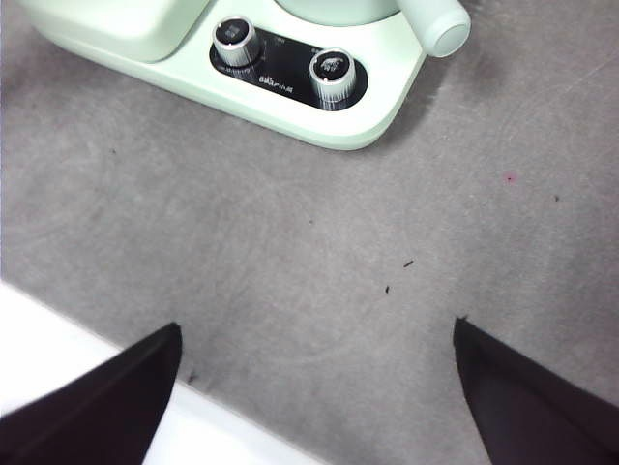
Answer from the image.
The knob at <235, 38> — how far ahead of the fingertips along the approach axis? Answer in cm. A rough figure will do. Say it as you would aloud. twenty-six centimetres
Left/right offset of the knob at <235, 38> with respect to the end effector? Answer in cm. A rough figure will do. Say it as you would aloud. six centimetres to the left
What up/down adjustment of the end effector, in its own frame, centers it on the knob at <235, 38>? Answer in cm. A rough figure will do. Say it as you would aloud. nine centimetres up
